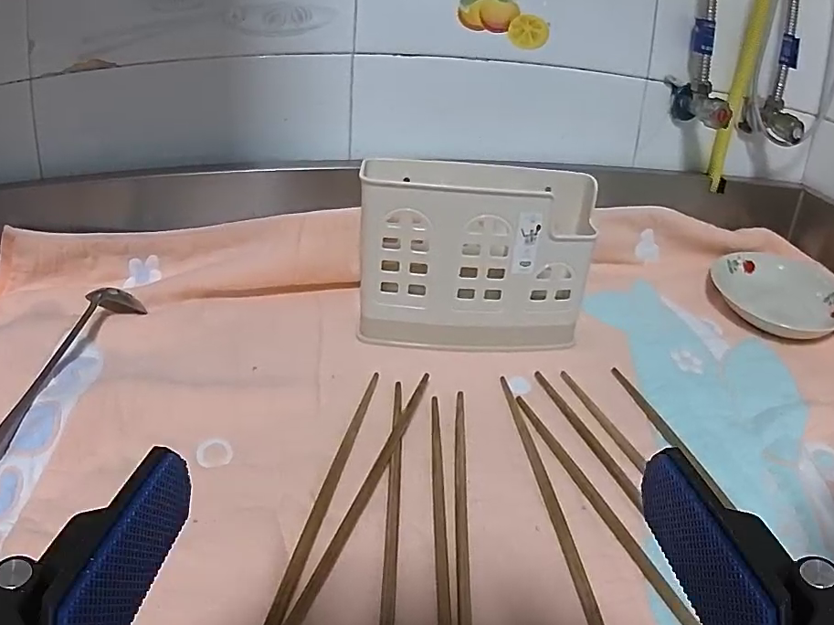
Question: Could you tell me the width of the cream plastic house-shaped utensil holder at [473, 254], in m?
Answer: I'd say 0.187m.

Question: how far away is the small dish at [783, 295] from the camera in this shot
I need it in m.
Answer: 0.580m.

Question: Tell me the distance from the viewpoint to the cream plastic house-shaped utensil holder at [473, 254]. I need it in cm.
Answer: 43.5cm.

